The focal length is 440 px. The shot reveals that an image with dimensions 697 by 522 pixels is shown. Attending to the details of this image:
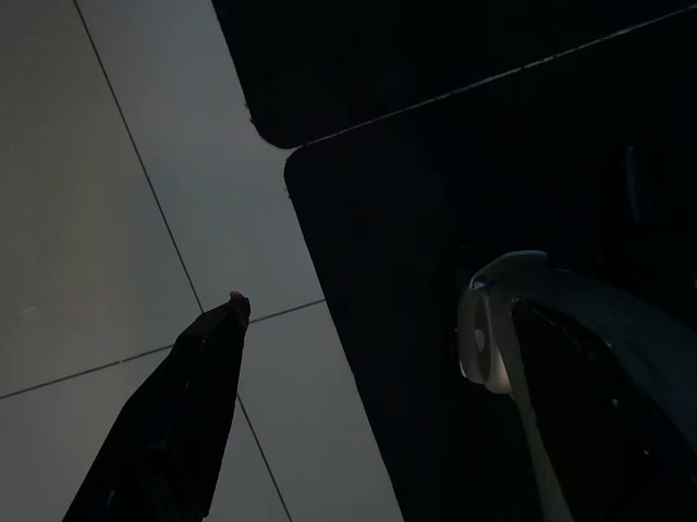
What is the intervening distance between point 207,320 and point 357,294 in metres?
0.53

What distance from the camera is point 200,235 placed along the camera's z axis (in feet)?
1.97

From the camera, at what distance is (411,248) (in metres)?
0.59

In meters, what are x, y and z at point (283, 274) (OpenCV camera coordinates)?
(-0.089, 0.018, 0.605)

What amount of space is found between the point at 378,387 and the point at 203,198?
0.37 meters

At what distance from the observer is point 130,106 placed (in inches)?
22.33

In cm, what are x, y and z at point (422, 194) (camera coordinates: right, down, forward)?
(9.7, -8.9, 57.6)

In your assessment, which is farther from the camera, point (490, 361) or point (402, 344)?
point (402, 344)

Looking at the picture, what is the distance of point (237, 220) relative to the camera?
1.948 ft

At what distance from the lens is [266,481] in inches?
26.39

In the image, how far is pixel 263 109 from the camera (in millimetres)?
566

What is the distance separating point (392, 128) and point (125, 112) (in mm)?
351

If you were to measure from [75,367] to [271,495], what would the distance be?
35.6 centimetres

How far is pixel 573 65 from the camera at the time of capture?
1.747 ft

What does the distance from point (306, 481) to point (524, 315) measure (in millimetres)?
656

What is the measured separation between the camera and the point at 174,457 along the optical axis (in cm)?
6.7

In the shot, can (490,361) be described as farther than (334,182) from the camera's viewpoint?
No

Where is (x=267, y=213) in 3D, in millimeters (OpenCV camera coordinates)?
(-109, -65, 590)

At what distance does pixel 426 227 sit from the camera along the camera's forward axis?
0.58 metres

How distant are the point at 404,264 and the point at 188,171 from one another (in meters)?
0.32
